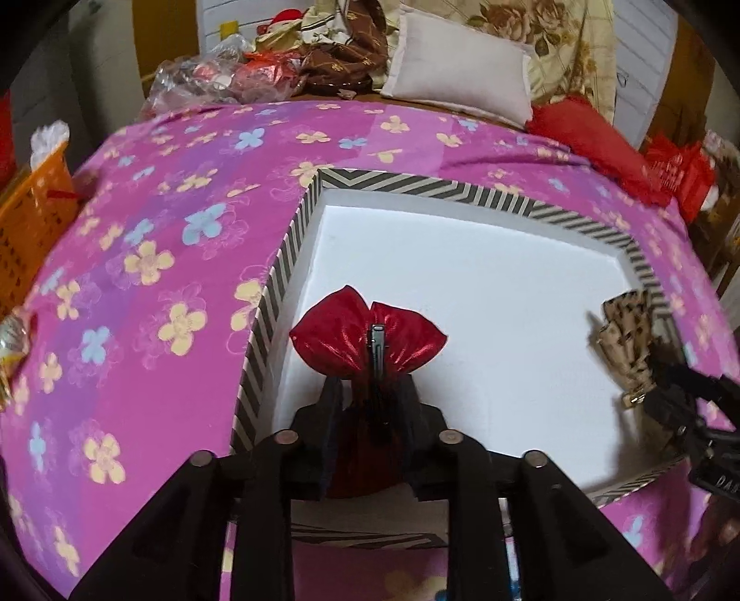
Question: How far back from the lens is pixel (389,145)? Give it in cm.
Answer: Approximately 30 centimeters.

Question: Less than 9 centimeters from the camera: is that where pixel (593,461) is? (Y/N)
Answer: N

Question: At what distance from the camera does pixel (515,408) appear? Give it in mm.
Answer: That's 141 millimeters.

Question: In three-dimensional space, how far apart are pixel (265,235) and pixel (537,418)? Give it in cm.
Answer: Approximately 23 centimeters.

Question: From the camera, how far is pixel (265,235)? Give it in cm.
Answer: About 20 centimeters from the camera.

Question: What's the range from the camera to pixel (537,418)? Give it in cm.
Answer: 14 centimeters, roughly.

